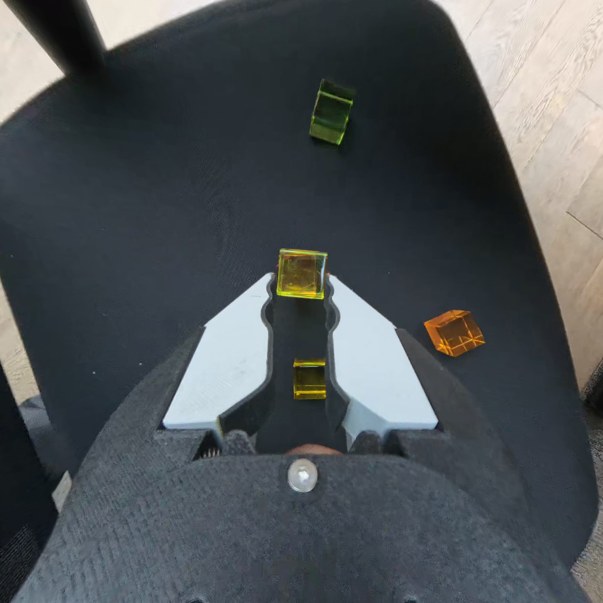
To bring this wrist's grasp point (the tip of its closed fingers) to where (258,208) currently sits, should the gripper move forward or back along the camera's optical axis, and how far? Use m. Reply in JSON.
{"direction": "forward", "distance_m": 0.044}

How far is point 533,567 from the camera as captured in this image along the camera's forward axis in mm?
42

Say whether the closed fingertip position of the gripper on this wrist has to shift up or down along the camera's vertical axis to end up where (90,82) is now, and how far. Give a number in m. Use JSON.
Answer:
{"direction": "up", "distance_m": 0.146}

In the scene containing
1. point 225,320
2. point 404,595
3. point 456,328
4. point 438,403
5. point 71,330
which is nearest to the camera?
point 404,595

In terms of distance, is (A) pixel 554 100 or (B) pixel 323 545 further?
(A) pixel 554 100

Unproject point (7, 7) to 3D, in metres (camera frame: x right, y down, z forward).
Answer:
(-0.697, -0.696, 0.599)

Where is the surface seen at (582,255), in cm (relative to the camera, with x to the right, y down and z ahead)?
(79.0, -12.9, 71.0)

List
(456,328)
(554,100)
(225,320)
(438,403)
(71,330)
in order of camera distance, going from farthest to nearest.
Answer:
1. (554,100)
2. (71,330)
3. (456,328)
4. (225,320)
5. (438,403)

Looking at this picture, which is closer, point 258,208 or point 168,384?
point 168,384

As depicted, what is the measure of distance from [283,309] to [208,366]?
4.92 inches

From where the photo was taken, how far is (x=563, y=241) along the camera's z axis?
2.315 ft

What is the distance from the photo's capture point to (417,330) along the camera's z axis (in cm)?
20.4

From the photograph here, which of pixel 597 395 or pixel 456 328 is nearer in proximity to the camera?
pixel 456 328

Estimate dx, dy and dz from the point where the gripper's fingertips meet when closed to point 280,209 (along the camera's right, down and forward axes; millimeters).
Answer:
(-16, -58, 44)

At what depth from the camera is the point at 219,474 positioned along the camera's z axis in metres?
0.050

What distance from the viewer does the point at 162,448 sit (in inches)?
2.27

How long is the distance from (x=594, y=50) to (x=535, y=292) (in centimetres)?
103.7

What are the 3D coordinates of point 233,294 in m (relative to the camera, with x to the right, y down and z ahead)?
(-0.054, -0.006, 0.201)

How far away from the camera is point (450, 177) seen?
0.671 feet

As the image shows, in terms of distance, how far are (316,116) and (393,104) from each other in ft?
0.216

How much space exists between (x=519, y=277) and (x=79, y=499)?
0.289 m

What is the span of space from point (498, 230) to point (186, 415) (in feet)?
0.853

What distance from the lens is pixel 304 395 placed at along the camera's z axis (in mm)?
195

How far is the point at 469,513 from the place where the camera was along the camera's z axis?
0.148 feet

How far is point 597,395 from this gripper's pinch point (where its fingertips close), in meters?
1.018

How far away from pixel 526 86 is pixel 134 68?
3.243 ft

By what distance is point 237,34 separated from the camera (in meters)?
0.183
